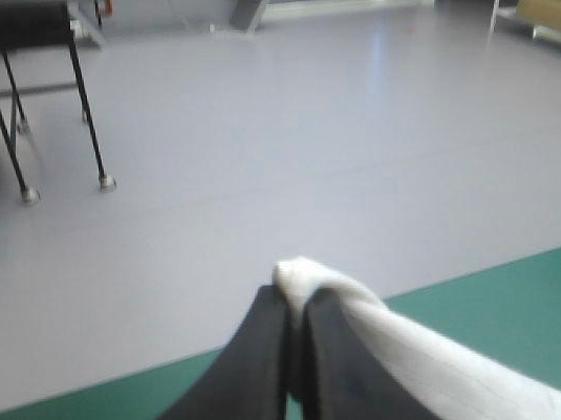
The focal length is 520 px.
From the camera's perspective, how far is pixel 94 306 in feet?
5.523

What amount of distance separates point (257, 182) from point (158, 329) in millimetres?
854

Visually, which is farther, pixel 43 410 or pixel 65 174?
pixel 65 174

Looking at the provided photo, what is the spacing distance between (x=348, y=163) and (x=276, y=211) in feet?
1.631

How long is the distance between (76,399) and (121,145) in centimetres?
203.3

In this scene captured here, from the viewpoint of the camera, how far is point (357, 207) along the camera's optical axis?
81.40 inches

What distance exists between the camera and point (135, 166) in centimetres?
239.7

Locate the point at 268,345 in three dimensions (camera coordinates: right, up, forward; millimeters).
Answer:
(-2, -23, 90)

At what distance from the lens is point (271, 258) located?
1839mm

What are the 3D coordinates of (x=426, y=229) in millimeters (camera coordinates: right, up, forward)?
(546, -74, 1938)

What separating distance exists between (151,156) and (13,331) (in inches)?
42.05

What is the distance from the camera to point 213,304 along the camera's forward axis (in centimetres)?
166.8

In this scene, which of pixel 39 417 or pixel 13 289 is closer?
pixel 39 417

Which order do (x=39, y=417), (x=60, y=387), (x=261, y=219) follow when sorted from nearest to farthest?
(x=39, y=417), (x=60, y=387), (x=261, y=219)

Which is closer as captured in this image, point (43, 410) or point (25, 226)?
point (43, 410)

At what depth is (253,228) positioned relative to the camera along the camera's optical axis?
198.4 cm

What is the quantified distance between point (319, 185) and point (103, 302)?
98.2cm

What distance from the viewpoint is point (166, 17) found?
3.761 meters

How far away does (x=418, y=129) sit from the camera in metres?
2.664

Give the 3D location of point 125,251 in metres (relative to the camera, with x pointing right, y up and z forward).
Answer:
(-0.558, -0.150, 1.898)

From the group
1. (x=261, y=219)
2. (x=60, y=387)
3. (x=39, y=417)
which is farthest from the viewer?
(x=261, y=219)

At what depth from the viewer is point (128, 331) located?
159.3cm

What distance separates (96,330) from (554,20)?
3685mm
